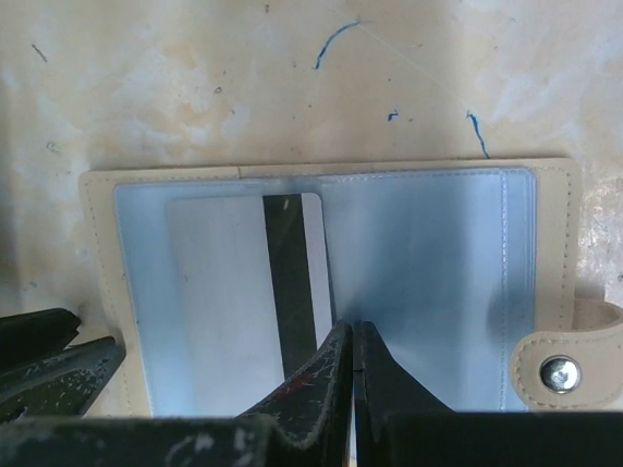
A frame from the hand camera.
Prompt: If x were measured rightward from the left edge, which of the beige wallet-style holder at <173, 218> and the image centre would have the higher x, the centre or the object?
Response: the centre

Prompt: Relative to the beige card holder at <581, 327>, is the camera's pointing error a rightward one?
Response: no

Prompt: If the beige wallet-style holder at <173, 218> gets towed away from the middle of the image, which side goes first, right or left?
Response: left

